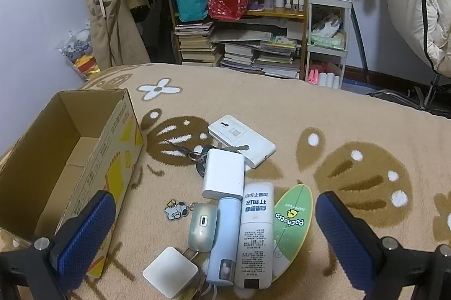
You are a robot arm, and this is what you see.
If crop_x is updated from the white tube's center x to the cartoon keychain's center x, does the crop move toward the right or left?
Answer:
Left.
If the pale blue bottle near (x=225, y=242) were nudged slightly to the right in the image, would the gap between it and the white cart in the photo shrink?
Answer:
Yes.
After a horizontal flip of the picture, would the white cart sit further to the right or left than the cartoon keychain?
Answer:
Left.
Would it be accurate to say the white cart is farther from the camera than the white charger block near (x=223, y=173)?
Answer:
Yes.
Suppose the gripper picks items starting from the bottom of the frame and working up. Which of the white tube or the white cart does it pick second?
Answer:
The white cart.
